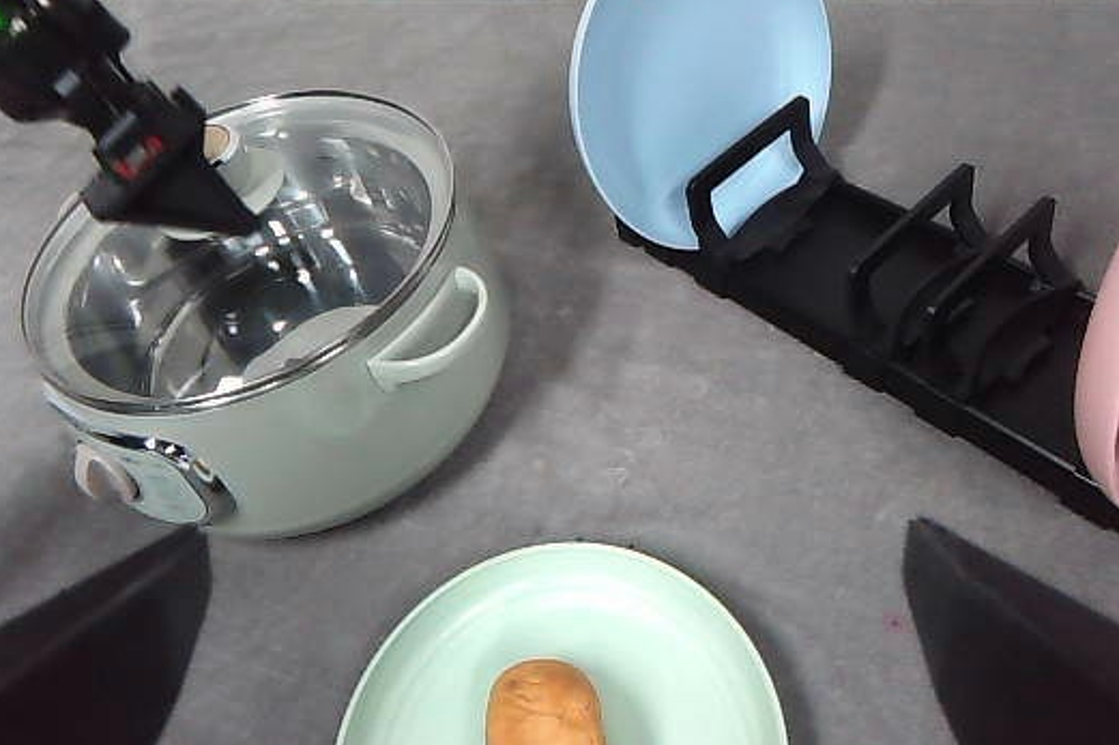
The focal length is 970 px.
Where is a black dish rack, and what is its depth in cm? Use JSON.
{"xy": [918, 271], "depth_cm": 57.3}
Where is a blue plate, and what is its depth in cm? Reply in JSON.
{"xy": [703, 33], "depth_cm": 60.0}
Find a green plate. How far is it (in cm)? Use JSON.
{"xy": [690, 700], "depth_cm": 44.3}
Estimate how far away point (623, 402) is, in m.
0.571
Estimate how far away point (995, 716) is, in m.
0.092
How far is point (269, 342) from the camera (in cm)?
61.7
